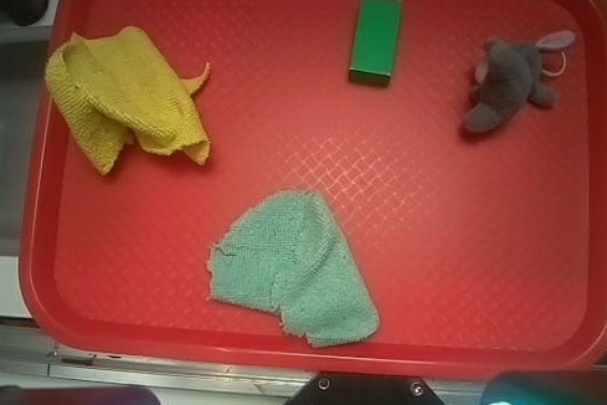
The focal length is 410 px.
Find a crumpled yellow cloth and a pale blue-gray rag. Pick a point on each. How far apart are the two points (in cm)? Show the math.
Crumpled yellow cloth: pixel (123, 97), depth: about 27.3 cm
Pale blue-gray rag: pixel (296, 266), depth: about 28.0 cm
Offset in the image plane: about 16.5 cm
Depth offset = 28.0 - 27.3 = 0.7 cm
Total distance = sqrt(offset in the image plane^2 + depth offset^2) = sqrt(16.5^2 + 0.7^2) = 16.5 cm
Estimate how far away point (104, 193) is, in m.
0.292
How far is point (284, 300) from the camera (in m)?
0.280
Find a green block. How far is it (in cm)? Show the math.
Location: (376, 39)
Opposite edges: (354, 37), (397, 44)
Size in pixels = sqrt((397 - 354)^2 + (44 - 37)^2) = 44 px
Physical size: about 3.1 cm
Distance from the camera = focal length * physical size / size in pixels = 410 * 3.1 / 44 = 28.9 cm
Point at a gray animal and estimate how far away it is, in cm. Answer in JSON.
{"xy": [507, 81], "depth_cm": 25.9}
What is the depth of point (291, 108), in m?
0.294
